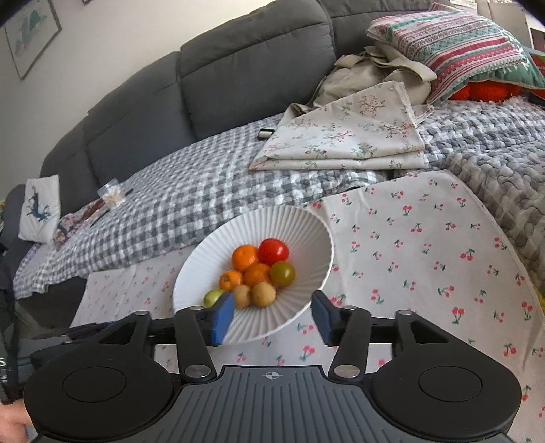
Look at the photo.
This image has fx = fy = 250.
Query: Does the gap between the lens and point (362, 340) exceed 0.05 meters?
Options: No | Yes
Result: Yes
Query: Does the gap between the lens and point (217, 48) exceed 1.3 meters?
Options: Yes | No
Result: No
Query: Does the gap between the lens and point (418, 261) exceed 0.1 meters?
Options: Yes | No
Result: Yes
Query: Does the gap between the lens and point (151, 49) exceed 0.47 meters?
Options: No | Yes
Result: Yes
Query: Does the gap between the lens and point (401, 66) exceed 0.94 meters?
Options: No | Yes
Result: No
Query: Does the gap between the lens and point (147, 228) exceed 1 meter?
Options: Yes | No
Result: No
